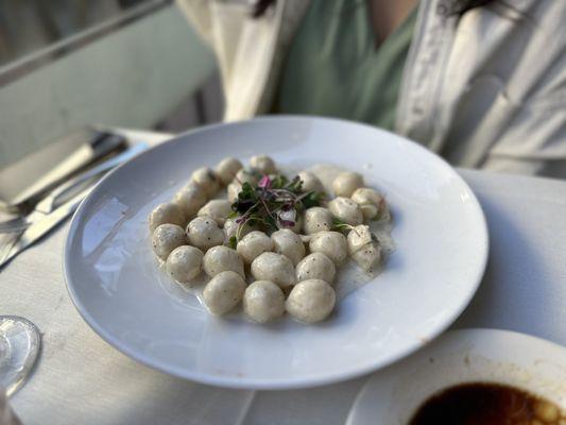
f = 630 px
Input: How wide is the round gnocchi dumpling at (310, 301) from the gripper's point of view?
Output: approx. 1.2 in
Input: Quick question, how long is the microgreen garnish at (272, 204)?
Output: approx. 2.6 in
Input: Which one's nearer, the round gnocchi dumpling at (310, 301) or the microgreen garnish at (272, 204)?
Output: the round gnocchi dumpling
